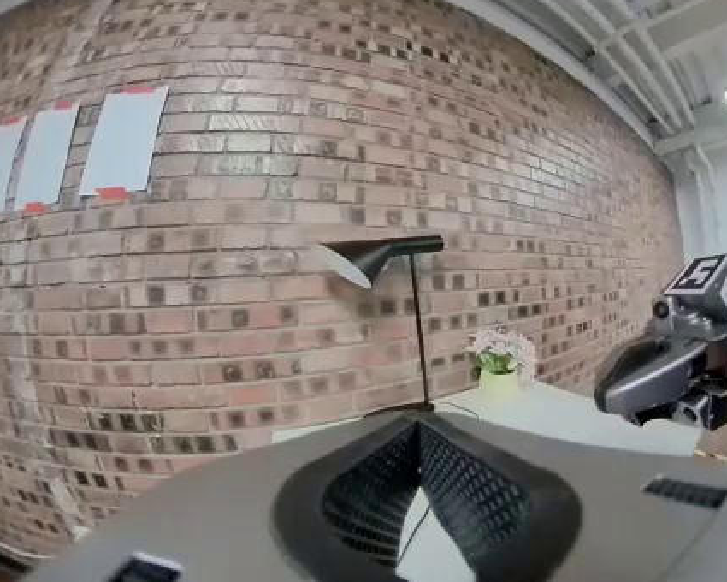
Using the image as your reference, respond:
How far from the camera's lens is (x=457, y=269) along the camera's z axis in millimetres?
729

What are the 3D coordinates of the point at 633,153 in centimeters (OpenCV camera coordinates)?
(204.3, -109.6, 116.9)

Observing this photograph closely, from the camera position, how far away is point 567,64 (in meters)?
0.93

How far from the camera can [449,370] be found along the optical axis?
0.72 m

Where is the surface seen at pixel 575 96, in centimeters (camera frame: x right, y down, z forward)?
(117.0, -114.7, 94.5)

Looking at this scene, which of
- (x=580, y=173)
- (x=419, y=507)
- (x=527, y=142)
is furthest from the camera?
(x=580, y=173)

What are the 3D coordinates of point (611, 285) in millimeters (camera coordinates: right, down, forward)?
(1306, -24, 989)

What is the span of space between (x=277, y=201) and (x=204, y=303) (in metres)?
0.29

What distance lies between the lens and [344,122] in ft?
2.10

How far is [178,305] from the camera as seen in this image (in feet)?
1.81

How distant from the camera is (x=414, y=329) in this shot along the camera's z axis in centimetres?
69.5

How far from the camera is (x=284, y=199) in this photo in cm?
60.8

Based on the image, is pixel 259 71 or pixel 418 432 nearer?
pixel 418 432

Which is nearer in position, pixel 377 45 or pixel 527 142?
pixel 377 45

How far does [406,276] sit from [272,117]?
21.74 inches

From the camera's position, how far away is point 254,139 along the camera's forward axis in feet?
1.92

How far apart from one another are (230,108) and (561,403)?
1.17 meters

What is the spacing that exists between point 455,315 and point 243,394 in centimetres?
60.4

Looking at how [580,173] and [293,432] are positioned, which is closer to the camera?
[293,432]

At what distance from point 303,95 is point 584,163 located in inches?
52.40

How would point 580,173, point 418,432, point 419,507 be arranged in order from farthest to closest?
point 580,173, point 419,507, point 418,432

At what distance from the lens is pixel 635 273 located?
109.6 centimetres

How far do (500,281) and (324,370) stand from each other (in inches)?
24.05
